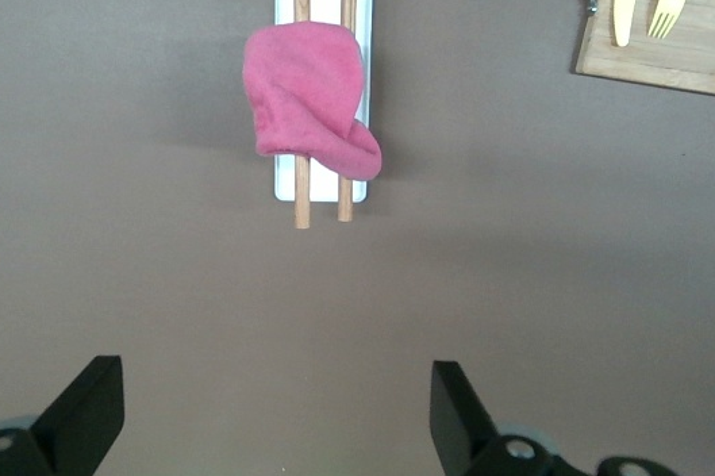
Could you work out how far sideways the hand has to go to line up with the cloth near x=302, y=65? Tell me briefly.
Just about 2 mm right.
how far till the fingertips are even with the cloth
Tell me briefly.
292 mm or so.
The cloth: how far above or below the gripper axis, as the wrist camera sees it? Tell me briefly.
That's 144 mm up, gripper frame.
